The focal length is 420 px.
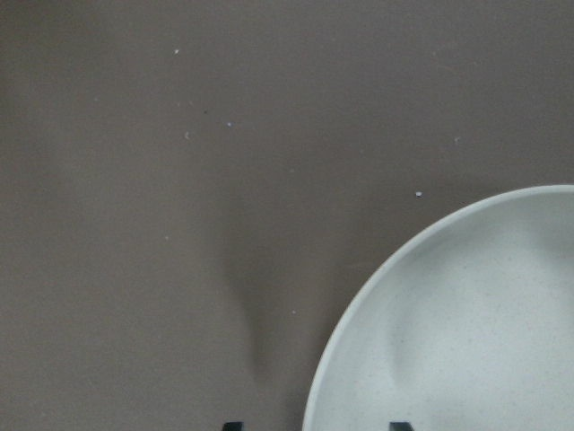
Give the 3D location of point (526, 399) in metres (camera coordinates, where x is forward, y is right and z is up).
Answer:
(0.179, 0.103, -0.078)

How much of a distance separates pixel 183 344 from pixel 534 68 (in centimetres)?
19.3

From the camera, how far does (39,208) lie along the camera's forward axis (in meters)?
0.17

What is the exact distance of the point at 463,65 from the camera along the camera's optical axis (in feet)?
0.59

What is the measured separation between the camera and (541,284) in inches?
7.07

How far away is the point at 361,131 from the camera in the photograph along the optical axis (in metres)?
0.18

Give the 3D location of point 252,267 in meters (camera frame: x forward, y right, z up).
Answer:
(0.173, -0.015, -0.020)

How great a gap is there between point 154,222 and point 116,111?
0.154ft

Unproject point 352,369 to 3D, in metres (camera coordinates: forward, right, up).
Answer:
(0.168, 0.026, -0.061)

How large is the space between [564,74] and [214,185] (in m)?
0.16

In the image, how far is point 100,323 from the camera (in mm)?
168

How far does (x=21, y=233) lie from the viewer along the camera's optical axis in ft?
0.54

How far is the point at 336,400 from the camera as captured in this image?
16.6 centimetres

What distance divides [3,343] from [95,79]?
11.1 cm

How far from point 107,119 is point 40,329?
3.46 inches

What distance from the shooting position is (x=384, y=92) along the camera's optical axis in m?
0.18

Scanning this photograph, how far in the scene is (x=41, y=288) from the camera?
165mm

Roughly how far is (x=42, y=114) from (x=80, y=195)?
35 millimetres
